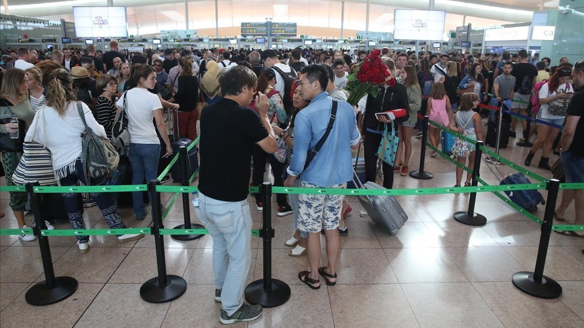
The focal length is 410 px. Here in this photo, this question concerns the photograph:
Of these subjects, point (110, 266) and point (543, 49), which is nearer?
point (110, 266)

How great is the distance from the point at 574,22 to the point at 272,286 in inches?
571

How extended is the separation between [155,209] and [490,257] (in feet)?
10.5

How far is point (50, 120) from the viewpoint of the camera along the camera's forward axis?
3.70 metres

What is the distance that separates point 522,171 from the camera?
148 inches

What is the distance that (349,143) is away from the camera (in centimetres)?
319

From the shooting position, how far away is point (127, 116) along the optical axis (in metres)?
4.33

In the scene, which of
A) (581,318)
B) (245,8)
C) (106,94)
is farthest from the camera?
(245,8)

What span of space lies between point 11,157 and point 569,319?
545 cm

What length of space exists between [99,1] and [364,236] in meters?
50.7

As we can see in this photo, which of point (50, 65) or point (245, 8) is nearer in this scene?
point (50, 65)

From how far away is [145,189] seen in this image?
3.16 metres

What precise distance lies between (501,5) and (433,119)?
5375 centimetres

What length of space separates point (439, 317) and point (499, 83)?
7.27m

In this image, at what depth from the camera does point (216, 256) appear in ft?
9.72

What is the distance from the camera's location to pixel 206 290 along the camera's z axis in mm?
3426

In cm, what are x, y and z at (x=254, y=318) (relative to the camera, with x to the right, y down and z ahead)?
(-28, 114, 300)

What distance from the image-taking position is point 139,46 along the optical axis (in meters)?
23.0

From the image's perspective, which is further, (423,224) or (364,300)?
(423,224)

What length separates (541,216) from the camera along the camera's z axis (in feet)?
16.4

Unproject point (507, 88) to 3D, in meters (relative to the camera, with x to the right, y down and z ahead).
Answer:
(4.69, -1.63, 8.80)

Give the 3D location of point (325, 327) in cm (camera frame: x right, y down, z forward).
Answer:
(24, 120, 297)

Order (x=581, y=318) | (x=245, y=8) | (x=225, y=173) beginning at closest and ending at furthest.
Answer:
(x=225, y=173) < (x=581, y=318) < (x=245, y=8)
